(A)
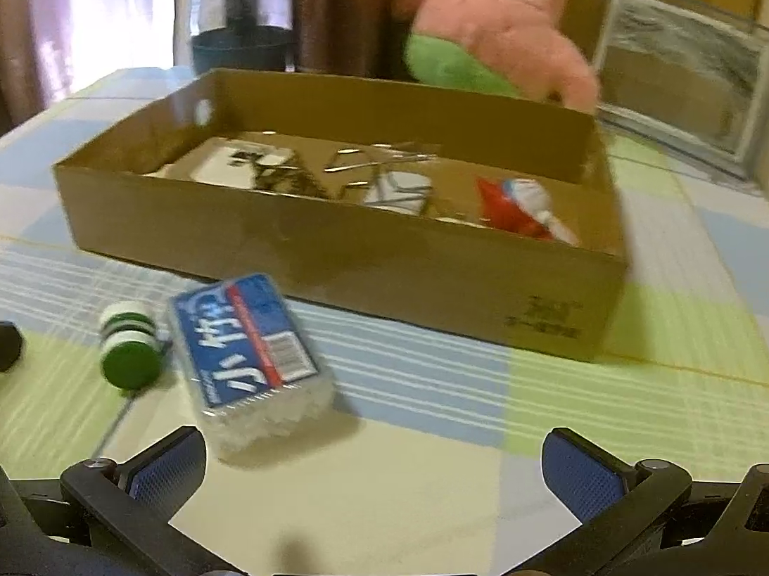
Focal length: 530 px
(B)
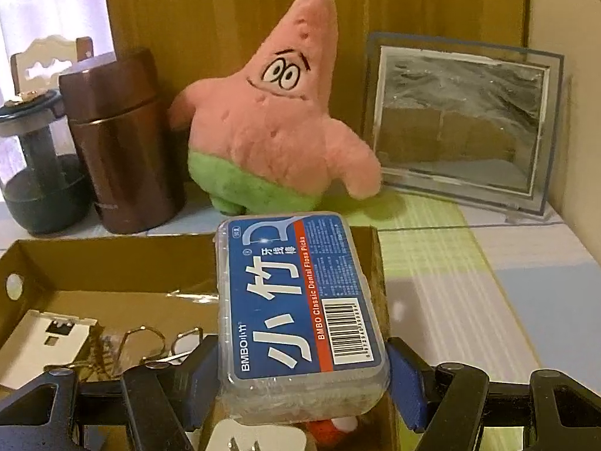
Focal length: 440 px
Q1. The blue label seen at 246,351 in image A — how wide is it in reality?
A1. 4.7 cm or so.

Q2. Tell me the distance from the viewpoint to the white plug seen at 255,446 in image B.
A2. Somewhere near 21.7 cm.

